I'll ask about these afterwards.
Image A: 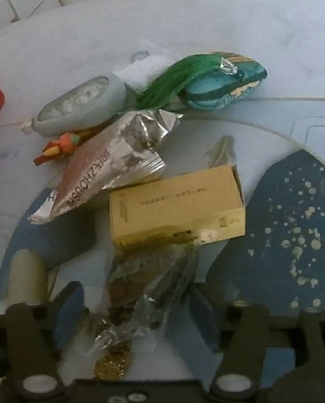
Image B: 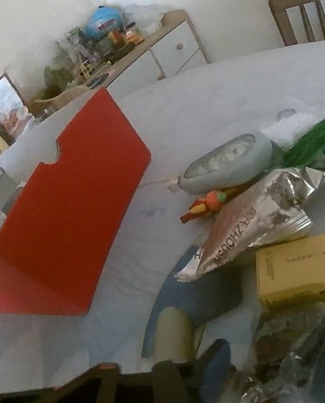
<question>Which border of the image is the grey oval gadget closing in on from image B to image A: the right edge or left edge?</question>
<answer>left edge</answer>
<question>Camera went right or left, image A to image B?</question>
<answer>left</answer>
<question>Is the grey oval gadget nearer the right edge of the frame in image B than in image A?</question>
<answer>yes</answer>
